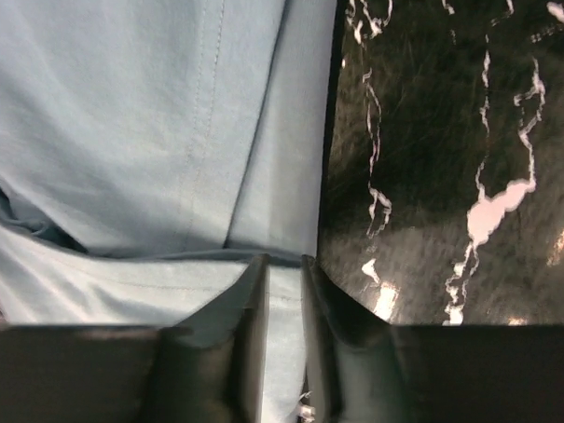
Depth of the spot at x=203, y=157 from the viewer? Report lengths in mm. approx. 148 mm
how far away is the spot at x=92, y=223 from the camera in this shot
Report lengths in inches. approx. 7.4 in
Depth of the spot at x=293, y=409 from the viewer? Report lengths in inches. approx. 8.6 in
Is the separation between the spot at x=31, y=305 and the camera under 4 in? no
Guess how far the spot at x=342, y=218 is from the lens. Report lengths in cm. approx. 14.8 cm
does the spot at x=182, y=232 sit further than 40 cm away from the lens no
